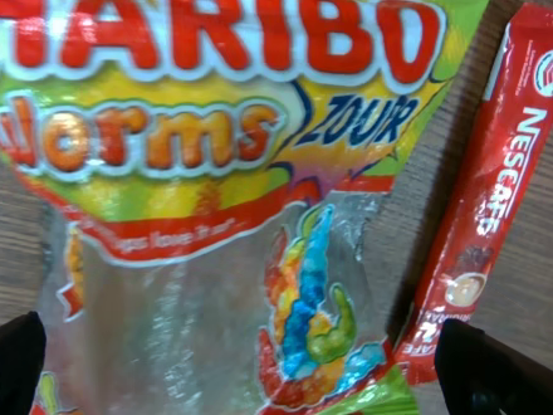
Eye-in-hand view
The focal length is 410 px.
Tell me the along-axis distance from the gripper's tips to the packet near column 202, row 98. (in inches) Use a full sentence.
Depth-wise, along the approach, the packet near column 202, row 98 lies in front of the fingers by 0.4 inches.
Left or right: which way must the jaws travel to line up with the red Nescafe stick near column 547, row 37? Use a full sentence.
To center on the red Nescafe stick near column 547, row 37, the arm must translate right.
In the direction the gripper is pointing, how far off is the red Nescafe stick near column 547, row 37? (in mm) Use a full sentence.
Projected onto the approach axis, the distance from the fingertips to the red Nescafe stick near column 547, row 37 comes to 72 millimeters.
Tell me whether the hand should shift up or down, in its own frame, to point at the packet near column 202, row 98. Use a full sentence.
In the gripper's own frame, the vertical direction toward the packet near column 202, row 98 is up.
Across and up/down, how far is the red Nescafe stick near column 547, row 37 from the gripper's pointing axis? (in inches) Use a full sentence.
The in-plane displacement from the gripper axis to the red Nescafe stick near column 547, row 37 amounts to 4.0 inches to the right and 2.4 inches up.
